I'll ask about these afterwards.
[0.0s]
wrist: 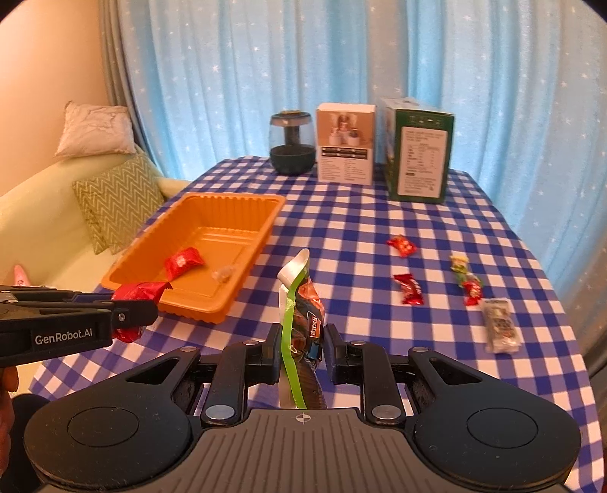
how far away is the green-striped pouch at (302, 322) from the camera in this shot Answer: 137 millimetres.
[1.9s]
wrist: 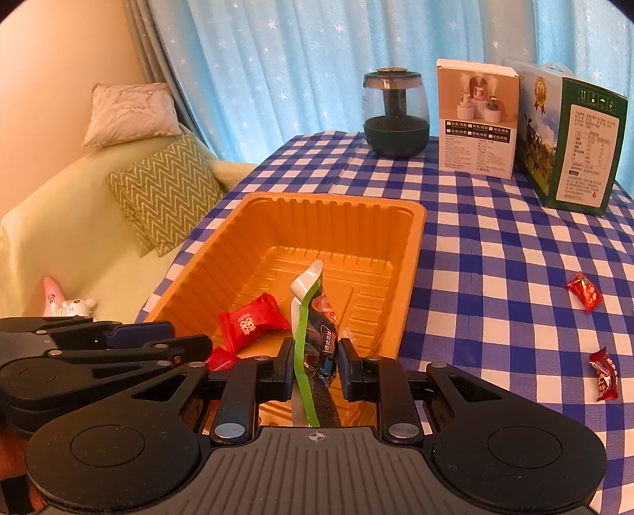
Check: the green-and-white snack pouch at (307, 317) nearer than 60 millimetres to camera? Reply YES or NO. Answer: NO.
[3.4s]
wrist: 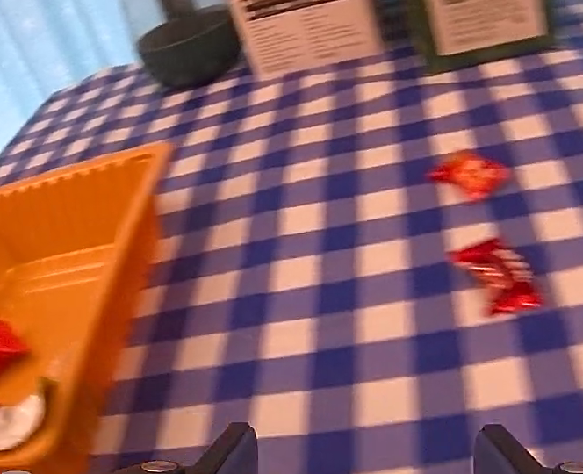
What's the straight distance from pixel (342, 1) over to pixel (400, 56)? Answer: 79 millimetres.
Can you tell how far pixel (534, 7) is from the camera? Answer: 524 millimetres.
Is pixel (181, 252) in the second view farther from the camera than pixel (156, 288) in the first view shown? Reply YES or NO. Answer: YES.
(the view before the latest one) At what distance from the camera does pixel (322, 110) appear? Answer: 867 millimetres.
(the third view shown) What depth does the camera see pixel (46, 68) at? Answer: 1189 millimetres.
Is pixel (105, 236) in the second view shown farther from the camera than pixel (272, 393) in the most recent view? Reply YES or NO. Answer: YES.
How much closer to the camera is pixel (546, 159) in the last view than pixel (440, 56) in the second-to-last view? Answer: 130 millimetres.
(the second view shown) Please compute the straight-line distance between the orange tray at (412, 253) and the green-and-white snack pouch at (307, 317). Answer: 137 millimetres.
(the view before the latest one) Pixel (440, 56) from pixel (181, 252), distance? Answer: 752 millimetres.
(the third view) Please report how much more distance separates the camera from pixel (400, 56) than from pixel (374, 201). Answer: 169 millimetres.
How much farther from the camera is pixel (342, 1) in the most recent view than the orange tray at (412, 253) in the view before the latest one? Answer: 375 millimetres.
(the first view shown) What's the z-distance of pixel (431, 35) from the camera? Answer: 572 millimetres.
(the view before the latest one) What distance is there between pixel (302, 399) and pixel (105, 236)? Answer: 1246 millimetres.
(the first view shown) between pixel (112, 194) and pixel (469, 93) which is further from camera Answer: Pixel (112, 194).
